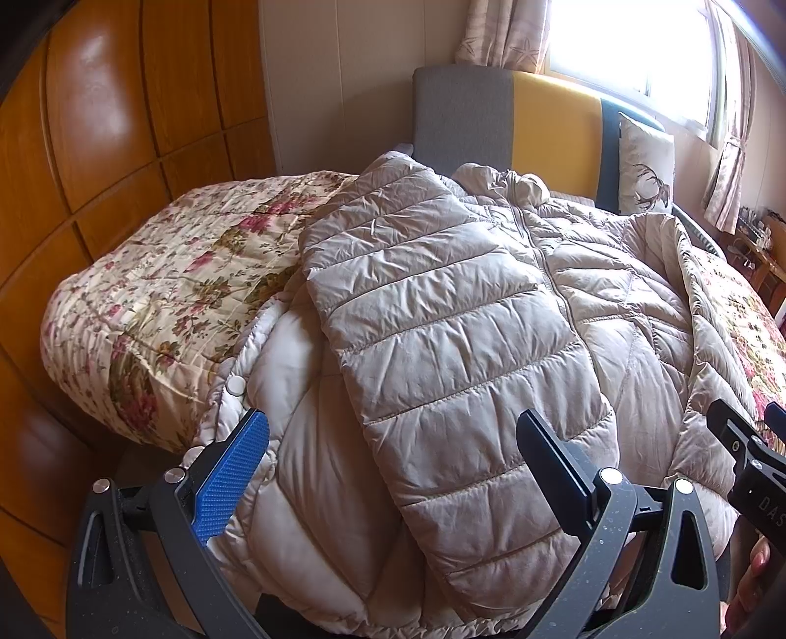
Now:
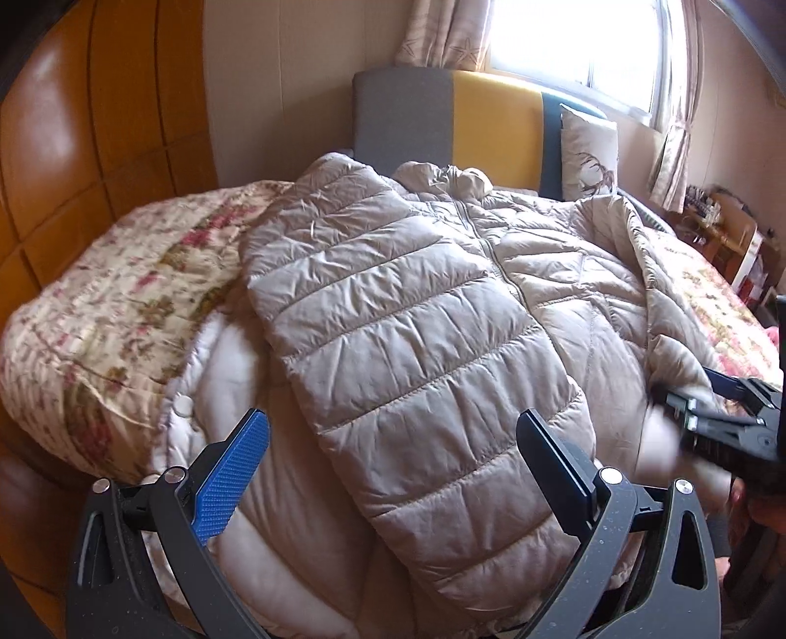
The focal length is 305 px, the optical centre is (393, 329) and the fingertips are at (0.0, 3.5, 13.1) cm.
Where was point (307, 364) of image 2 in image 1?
[360, 359]
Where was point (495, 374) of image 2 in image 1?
[534, 385]
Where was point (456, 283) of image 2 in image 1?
[506, 294]
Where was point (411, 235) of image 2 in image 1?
[468, 242]
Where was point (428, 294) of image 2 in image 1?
[479, 302]
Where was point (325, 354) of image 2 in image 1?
[378, 351]
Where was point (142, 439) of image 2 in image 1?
[189, 412]
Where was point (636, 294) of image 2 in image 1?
[680, 319]
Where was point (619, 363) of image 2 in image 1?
[652, 386]
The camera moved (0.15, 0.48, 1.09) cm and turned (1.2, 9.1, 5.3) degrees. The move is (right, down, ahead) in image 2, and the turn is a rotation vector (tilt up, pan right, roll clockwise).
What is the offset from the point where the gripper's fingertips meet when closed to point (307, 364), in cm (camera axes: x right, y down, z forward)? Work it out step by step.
In image 1: (360, 359)
Lens distortion: small
With the camera's turn undone = (360, 359) rotated by (-1.2, -9.1, -5.3) degrees = (313, 372)
Disparity in y = 372 - 364 = 8 px, too small to triangulate
Depth ≈ 15.6 cm
Right of the camera = (x - centre x) * depth / focal length = (307 - 393) * 15.6 / 305 = -4.4 cm
Down from the camera = (y - centre y) * depth / focal length = (364 - 329) * 15.6 / 305 = 1.8 cm
Offset = (right, down, depth) - fingertips = (-4.4, 1.8, 15.6) - (0.0, 3.5, 13.1) = (-4.4, -1.7, 2.5) cm
Would the fingertips close on that exact spot? no
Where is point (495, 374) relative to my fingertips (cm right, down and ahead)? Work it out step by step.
In image 1: (534, 385)
Lens distortion: too large to triangulate
Depth ≈ 15.0 cm
Right of the camera ≈ 5.3 cm
Down from the camera ≈ 2.3 cm
Offset = (right, down, depth) - fingertips = (5.3, 2.3, 15.0) - (0.0, 3.5, 13.1) = (5.3, -1.2, 1.9) cm
Would the fingertips close on that exact spot? no
